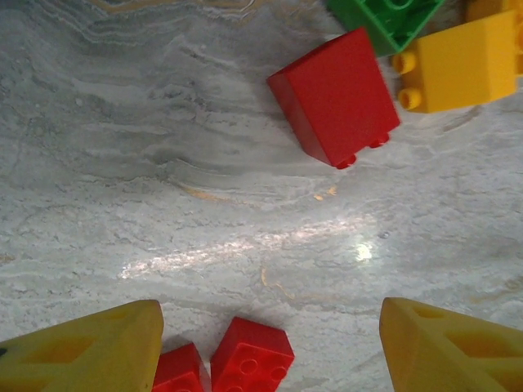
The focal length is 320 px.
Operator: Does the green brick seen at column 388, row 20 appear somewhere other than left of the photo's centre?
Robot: Yes.
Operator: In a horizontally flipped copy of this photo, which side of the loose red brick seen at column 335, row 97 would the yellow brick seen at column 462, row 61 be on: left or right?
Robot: Left.
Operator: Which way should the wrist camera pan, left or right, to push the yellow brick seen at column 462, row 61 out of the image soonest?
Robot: Left.
